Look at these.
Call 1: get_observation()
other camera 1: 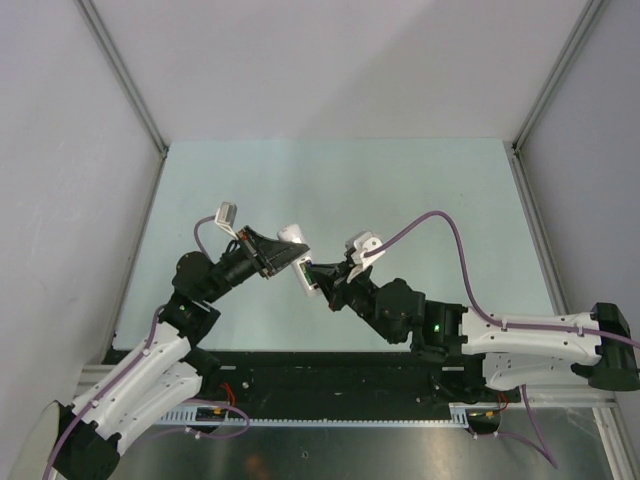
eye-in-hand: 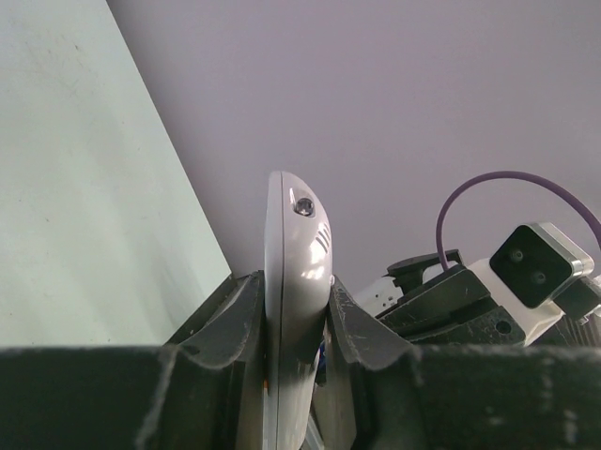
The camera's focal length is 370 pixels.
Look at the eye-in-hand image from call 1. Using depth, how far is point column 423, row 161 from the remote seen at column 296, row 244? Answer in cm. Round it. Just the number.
74

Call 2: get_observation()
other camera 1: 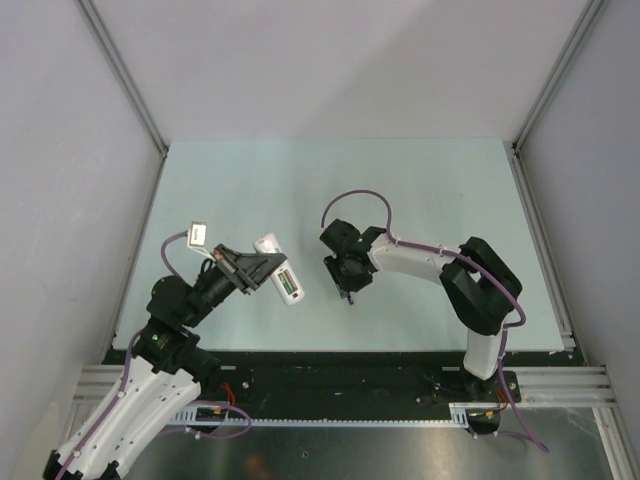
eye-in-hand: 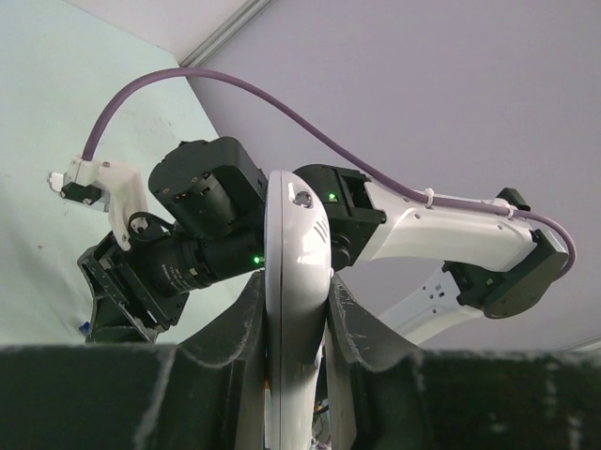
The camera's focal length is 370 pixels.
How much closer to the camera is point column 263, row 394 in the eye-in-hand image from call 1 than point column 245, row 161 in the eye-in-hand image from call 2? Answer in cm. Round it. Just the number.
15

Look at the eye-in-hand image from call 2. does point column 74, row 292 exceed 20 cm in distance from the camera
Yes

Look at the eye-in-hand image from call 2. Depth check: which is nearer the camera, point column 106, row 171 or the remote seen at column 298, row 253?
remote seen at column 298, row 253

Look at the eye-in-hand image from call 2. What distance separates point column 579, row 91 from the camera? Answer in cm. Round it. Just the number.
70

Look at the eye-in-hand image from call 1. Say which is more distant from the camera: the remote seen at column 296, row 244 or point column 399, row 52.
point column 399, row 52

